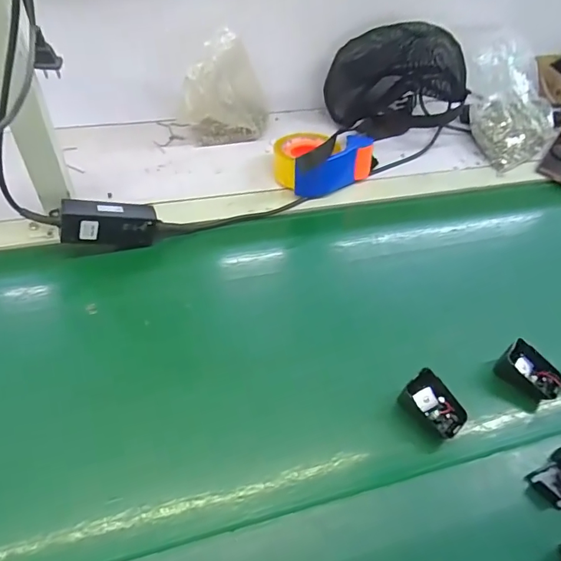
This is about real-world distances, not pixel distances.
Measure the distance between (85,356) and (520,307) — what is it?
3.614ft

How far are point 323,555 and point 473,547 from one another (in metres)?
0.146

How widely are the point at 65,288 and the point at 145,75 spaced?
0.360m

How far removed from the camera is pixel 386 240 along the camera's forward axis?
0.677m

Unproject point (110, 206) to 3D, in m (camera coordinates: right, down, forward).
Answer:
(-0.216, -0.094, 0.576)

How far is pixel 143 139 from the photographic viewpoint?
777mm

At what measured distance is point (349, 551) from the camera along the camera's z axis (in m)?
0.406

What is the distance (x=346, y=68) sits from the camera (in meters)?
0.796

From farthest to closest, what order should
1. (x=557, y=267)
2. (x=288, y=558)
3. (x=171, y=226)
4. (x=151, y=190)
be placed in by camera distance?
(x=557, y=267), (x=151, y=190), (x=171, y=226), (x=288, y=558)

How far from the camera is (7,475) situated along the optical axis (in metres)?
0.575

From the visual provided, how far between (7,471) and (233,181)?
0.508 meters

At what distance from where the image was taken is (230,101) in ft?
2.464

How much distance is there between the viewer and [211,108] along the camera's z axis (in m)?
0.737

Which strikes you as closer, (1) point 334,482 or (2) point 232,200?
(1) point 334,482

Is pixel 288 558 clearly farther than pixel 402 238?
No

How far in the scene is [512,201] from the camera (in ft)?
2.533

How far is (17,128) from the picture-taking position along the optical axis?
50.3 cm

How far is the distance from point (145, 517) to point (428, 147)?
73.9 centimetres

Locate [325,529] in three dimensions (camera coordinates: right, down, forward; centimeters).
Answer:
(4.1, 22.7, 41.3)

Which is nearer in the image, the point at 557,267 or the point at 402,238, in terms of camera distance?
the point at 402,238

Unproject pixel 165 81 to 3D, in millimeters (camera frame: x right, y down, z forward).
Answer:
(-189, -327, 745)

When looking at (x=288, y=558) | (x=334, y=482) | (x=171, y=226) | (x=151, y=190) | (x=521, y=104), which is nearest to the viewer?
(x=288, y=558)

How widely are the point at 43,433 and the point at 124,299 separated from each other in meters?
0.210
